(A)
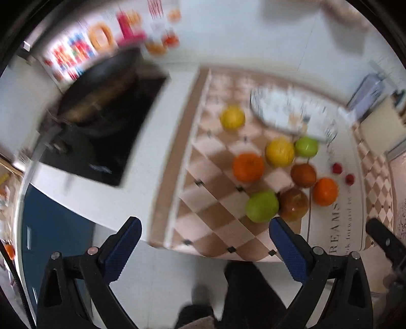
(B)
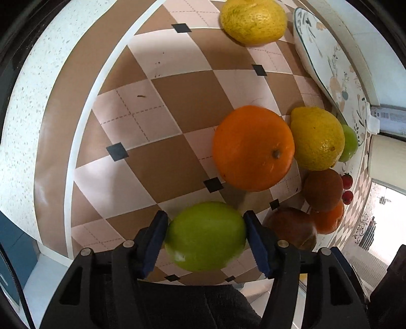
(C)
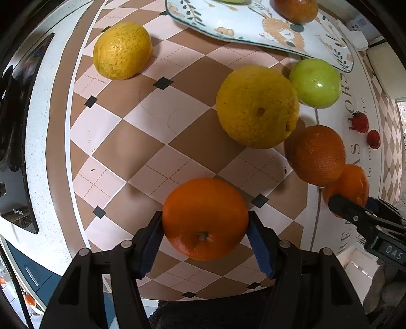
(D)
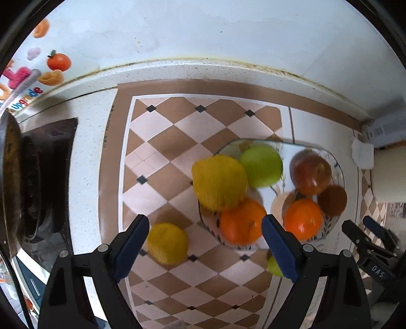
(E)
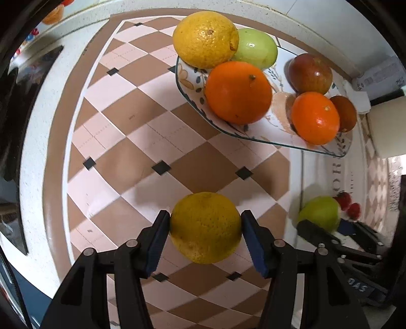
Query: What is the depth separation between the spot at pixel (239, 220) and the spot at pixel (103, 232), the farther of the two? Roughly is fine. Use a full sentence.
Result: The depth of the spot at pixel (103, 232) exceeds that of the spot at pixel (239, 220) by 33 millimeters.
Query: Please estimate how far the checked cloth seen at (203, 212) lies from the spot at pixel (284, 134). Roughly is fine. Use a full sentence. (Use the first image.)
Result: A straight line from the checked cloth seen at (203, 212) to the spot at pixel (284, 134) would be 258 millimeters long.
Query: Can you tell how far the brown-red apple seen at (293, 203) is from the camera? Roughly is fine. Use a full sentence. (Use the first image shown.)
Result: The photo places the brown-red apple seen at (293, 203) at a depth of 220 millimeters.
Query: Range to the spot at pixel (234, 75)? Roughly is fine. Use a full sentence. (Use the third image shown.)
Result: The camera is separated from the spot at pixel (234, 75) by 80 millimeters.
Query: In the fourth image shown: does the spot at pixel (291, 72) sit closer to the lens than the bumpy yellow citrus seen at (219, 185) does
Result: No.
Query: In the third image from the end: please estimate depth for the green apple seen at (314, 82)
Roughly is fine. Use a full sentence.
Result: The depth of the green apple seen at (314, 82) is 86 millimeters.
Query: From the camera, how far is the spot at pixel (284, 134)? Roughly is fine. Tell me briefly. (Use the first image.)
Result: The spot at pixel (284, 134) sits 325 millimeters from the camera.
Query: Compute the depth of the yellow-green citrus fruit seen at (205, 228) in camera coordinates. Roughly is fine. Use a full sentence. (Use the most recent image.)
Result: The yellow-green citrus fruit seen at (205, 228) appears at a camera distance of 92 millimeters.
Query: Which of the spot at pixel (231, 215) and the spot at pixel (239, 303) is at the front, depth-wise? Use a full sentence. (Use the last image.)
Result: The spot at pixel (231, 215) and the spot at pixel (239, 303) differ in depth, and the closer of them is the spot at pixel (231, 215).
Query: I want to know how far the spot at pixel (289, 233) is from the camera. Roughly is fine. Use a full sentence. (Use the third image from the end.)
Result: Relative to the camera, the spot at pixel (289, 233) sits at a depth of 142 millimeters.
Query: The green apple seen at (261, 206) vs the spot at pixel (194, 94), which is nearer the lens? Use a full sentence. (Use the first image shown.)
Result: Of the two, the green apple seen at (261, 206) and the spot at pixel (194, 94), the one nearest the camera is the green apple seen at (261, 206).
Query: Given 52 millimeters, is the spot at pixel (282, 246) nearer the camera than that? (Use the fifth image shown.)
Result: No.
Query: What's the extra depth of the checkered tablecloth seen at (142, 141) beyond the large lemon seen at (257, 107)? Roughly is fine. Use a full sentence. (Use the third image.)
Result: Subtracting the depth of the large lemon seen at (257, 107) from that of the checkered tablecloth seen at (142, 141) gives 54 millimeters.
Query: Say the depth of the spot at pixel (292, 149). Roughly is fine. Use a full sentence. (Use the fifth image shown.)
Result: The depth at the spot at pixel (292, 149) is 173 millimeters.
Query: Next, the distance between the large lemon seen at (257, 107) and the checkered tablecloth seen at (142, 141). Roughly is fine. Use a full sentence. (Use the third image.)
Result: distance from the large lemon seen at (257, 107) to the checkered tablecloth seen at (142, 141) is roughly 99 millimeters
